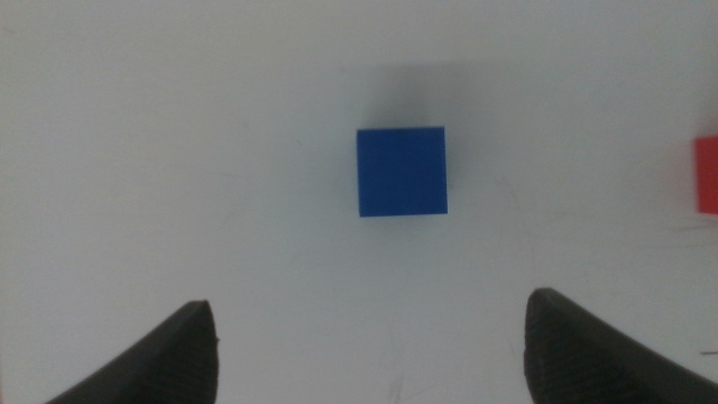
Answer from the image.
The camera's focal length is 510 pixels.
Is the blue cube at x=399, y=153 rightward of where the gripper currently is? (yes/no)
Yes.
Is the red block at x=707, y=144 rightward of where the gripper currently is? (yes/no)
Yes.
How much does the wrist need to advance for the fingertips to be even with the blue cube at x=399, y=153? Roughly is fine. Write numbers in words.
Seventeen centimetres.
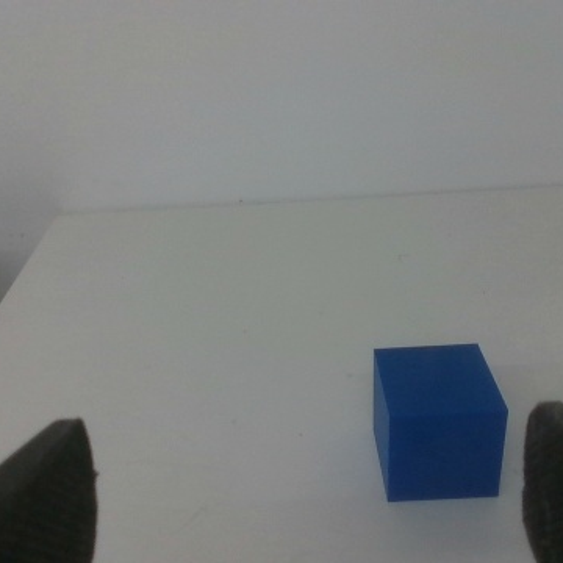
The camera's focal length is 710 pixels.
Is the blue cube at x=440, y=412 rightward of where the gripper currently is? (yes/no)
Yes.
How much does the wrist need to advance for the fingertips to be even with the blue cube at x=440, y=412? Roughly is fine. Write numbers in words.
Fifteen centimetres.
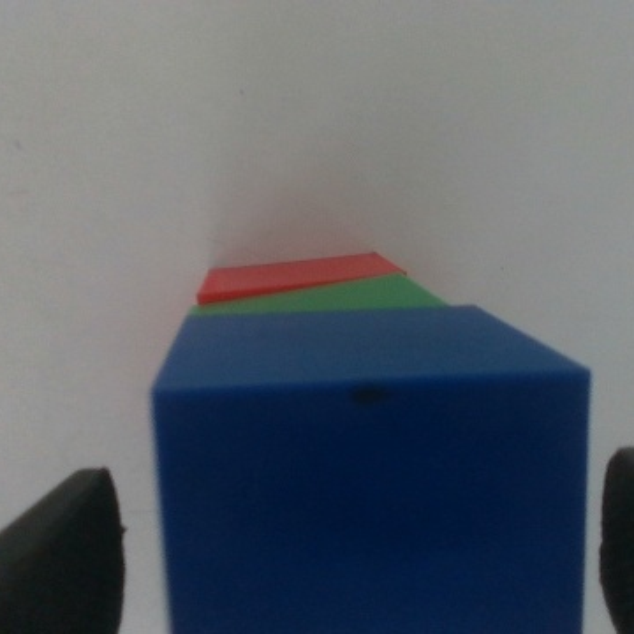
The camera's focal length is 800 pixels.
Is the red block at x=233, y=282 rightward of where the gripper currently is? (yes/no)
No.
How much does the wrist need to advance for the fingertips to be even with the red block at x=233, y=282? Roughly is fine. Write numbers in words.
Eleven centimetres.
